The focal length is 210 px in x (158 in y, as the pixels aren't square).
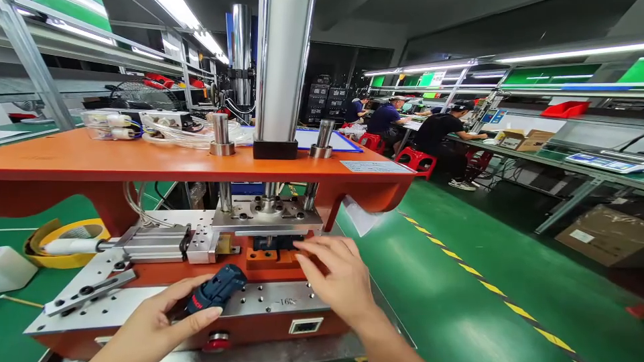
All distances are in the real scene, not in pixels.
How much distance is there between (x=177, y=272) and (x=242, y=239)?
11.9 cm

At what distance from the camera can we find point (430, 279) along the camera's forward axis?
1.450 meters

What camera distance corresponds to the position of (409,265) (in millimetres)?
1544

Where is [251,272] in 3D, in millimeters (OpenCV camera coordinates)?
(-112, 193, 326)

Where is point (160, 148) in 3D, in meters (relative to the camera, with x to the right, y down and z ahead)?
(-0.200, -0.055, 0.230)

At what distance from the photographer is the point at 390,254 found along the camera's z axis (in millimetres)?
1611

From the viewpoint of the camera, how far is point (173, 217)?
0.429 metres

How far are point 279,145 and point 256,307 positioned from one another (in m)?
0.299

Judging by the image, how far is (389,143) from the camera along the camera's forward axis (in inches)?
139.30

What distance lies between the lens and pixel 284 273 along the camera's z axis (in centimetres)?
33.4

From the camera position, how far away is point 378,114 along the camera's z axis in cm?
327.4

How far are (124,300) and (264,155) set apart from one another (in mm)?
335

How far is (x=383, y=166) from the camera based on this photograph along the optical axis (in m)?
0.259

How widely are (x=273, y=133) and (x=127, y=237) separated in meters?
0.320

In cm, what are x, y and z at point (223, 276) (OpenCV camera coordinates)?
(-12.2, 15.7, 24.8)

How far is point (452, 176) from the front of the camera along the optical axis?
3.075 meters
